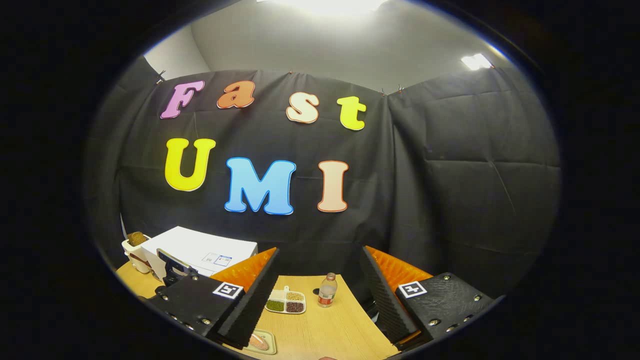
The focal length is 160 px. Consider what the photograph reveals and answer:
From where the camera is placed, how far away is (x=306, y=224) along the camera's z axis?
2.519 ft

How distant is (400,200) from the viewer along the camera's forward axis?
689 mm

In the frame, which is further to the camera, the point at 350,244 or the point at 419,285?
the point at 350,244

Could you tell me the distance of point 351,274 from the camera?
2.719 ft

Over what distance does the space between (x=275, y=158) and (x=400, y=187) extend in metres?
0.623

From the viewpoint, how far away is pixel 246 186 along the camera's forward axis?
2.265 ft

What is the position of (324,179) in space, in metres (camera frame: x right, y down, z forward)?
(0.019, -0.018, 0.790)

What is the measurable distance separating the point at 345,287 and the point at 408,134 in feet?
2.954

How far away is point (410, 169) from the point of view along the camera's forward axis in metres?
0.690

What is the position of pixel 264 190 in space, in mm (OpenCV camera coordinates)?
(-264, 41, 713)

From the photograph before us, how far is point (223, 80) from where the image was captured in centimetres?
62.9

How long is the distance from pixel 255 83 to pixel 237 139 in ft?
1.323

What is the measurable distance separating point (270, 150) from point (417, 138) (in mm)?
721

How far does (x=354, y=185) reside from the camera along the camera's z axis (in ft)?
2.753

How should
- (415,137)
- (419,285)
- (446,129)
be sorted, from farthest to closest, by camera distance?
1. (415,137)
2. (446,129)
3. (419,285)

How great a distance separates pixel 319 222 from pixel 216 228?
527mm

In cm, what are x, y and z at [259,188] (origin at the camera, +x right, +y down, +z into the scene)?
(-28.4, 3.1, 70.7)

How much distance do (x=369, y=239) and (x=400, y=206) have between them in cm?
28.8

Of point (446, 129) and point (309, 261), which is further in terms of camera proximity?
point (309, 261)

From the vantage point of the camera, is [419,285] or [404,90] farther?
[404,90]

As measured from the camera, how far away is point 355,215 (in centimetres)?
83.4

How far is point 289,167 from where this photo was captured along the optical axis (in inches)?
29.44

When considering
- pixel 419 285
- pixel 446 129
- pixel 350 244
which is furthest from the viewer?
pixel 350 244
